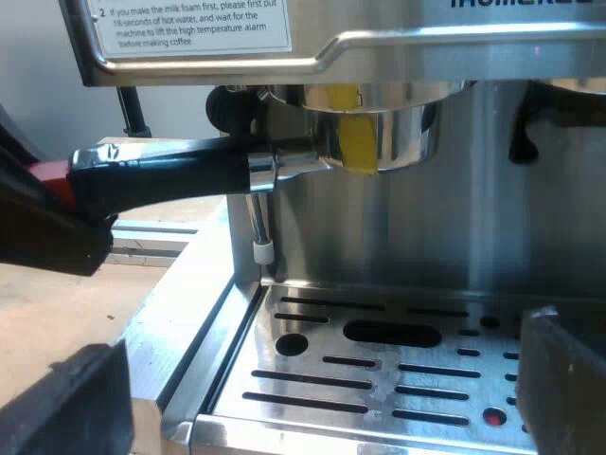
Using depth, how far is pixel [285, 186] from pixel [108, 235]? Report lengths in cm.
13.0 centimetres
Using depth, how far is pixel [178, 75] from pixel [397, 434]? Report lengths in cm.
18.8 centimetres
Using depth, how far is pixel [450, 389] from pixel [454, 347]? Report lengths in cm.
3.1 centimetres
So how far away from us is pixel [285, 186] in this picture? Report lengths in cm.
35.0 centimetres
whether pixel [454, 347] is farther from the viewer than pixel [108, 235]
yep
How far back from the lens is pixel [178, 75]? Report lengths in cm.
20.5 centimetres
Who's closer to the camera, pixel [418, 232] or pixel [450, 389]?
pixel [450, 389]
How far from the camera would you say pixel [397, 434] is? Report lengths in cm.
27.6 centimetres
